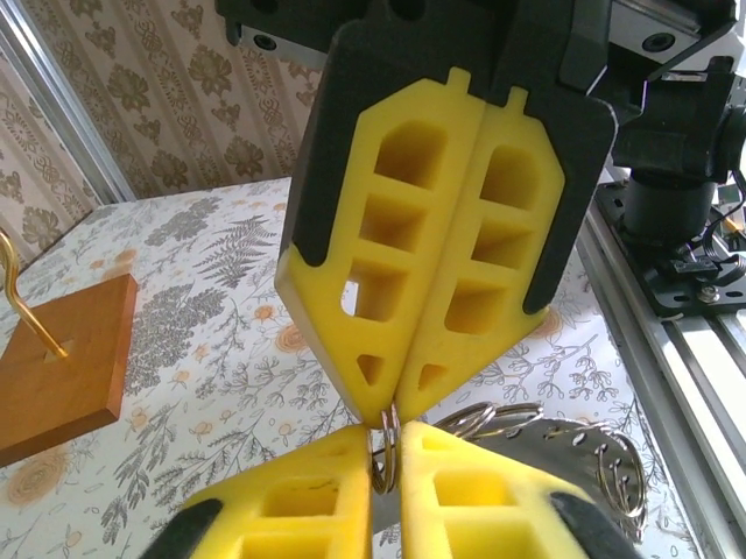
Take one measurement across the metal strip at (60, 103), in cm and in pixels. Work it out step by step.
True span ≈ 5.5 cm
Opposite edges: (44, 114), (76, 94)
Span in pixels = √((76 − 44)² + (114 − 94)²) = 38 px
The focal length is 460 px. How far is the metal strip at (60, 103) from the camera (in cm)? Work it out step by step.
Distance from the camera = focal length × true span / span in pixels = 460 × 5.5 / 38 = 66.6 cm
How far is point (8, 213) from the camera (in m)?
0.629
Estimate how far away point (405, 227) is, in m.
0.081
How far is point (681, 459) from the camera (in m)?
0.258
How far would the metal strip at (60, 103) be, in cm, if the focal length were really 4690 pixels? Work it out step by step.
Distance from the camera = focal length × true span / span in pixels = 4690 × 5.5 / 38 = 678.8 cm
